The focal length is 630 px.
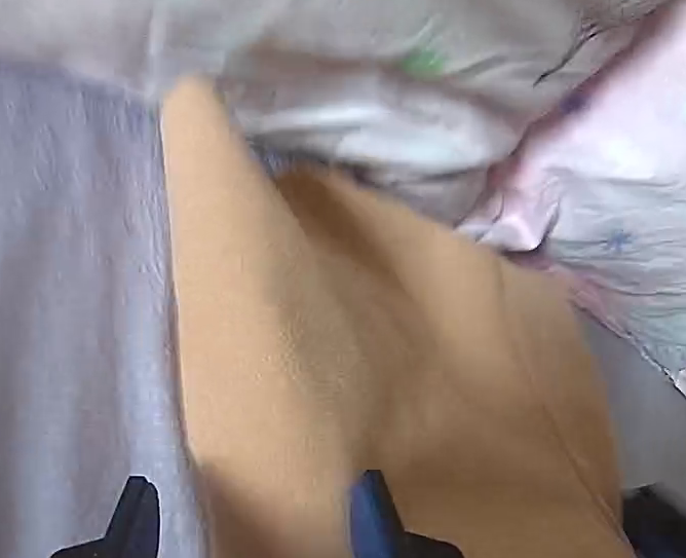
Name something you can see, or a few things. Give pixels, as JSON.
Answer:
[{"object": "tan garment", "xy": [366, 374]}]

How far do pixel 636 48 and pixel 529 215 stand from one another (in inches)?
4.69

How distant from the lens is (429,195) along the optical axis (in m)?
0.294

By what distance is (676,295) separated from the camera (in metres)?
0.454

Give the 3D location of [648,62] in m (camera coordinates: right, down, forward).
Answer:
(0.178, -0.126, 0.321)

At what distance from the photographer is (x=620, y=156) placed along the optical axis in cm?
34.8

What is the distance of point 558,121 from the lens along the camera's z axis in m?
0.351

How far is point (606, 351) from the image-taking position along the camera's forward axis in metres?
0.489

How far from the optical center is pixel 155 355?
0.535 ft

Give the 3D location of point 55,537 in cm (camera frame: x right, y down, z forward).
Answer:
(-6.0, 5.5, 11.8)

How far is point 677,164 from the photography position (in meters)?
0.348

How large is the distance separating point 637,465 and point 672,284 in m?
0.139

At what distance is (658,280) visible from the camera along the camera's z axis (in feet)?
1.427
